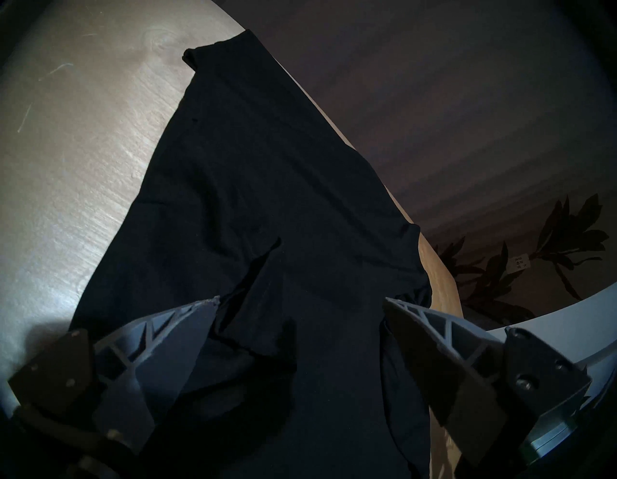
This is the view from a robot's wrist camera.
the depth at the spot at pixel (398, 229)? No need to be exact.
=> 43cm
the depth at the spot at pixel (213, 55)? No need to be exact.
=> 21cm
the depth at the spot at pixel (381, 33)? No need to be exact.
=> 68cm
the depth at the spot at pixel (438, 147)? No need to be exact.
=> 95cm
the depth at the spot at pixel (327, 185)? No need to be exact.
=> 27cm
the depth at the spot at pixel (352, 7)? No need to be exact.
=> 62cm
